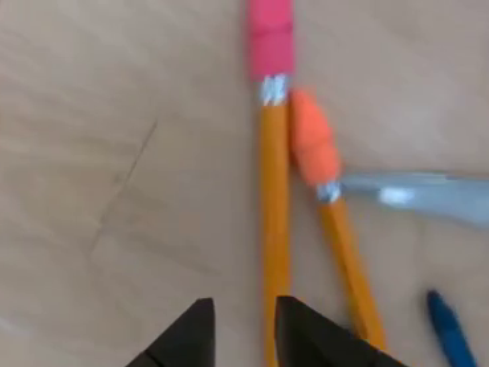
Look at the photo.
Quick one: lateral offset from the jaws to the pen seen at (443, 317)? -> 7.0 cm right
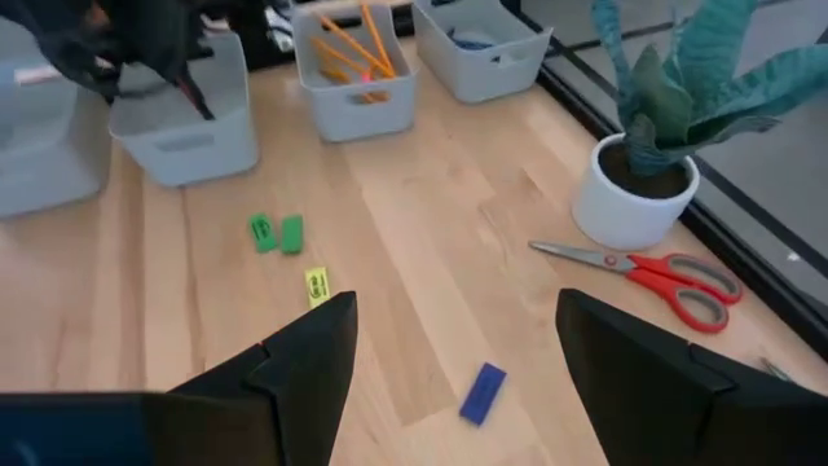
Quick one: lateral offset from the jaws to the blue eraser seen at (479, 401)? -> 3.9 cm right
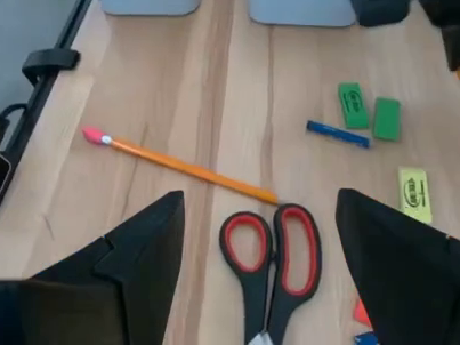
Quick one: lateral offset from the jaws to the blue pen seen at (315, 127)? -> 7.0 cm right
